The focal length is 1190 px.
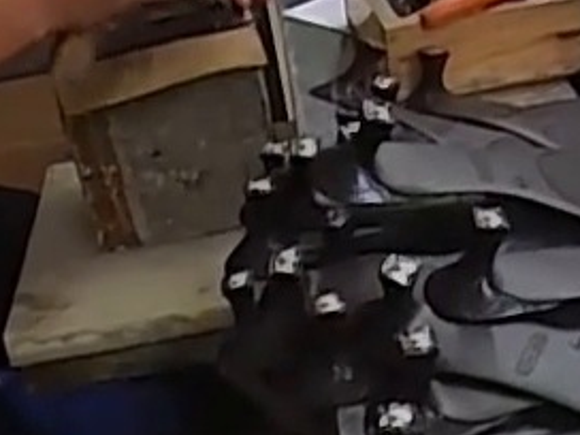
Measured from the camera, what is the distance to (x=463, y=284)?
1.879ft

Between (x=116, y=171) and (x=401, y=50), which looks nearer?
(x=401, y=50)

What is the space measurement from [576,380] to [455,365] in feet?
0.183

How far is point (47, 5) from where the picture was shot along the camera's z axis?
80.9cm

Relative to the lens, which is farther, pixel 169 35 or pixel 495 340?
pixel 169 35

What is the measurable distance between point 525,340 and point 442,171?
0.378ft

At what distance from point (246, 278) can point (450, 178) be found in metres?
0.118

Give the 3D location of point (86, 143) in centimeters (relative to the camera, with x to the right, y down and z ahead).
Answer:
(-15.1, -5.5, 90.6)

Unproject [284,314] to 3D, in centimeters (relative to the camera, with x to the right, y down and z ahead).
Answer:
(-0.2, 5.1, 62.9)

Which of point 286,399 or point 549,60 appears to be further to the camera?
point 286,399

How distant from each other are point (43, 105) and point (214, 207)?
693mm

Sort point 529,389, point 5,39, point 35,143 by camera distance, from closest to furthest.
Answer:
point 529,389
point 5,39
point 35,143

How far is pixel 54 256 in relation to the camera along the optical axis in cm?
98.1

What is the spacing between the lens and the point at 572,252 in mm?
590

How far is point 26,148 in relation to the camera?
5.405ft

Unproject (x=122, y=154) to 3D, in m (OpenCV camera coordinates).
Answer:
(-0.129, -0.049, 0.944)

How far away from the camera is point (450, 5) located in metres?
0.811

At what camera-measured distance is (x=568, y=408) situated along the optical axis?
1.688 ft

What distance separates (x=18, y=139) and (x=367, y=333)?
1.158 m

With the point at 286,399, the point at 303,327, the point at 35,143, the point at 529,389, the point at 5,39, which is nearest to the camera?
the point at 529,389

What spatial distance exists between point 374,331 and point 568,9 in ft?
1.197

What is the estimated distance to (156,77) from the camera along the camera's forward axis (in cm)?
90.9

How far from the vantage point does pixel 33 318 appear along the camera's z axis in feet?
2.971
